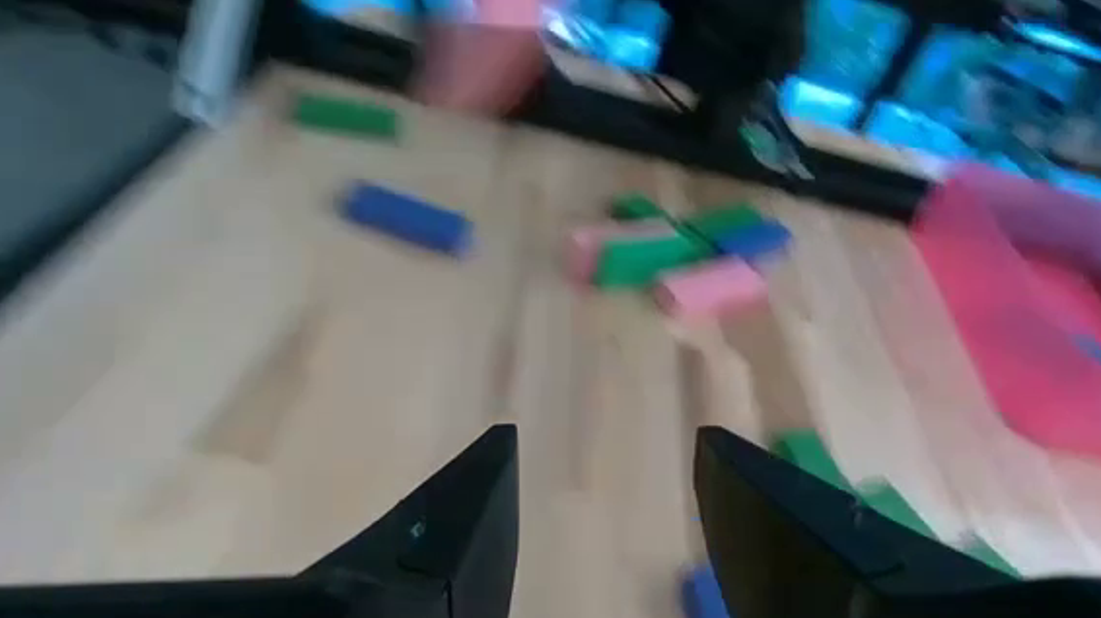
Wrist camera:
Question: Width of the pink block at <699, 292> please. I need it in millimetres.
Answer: About 32 millimetres, judging by the image.

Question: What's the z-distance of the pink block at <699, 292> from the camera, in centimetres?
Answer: Close to 38.7 centimetres.

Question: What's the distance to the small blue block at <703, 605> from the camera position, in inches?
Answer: That's 9.5 inches.

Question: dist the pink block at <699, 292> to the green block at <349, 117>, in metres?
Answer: It's about 0.268 metres.

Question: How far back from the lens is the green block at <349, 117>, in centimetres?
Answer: I'd estimate 43.8 centimetres.

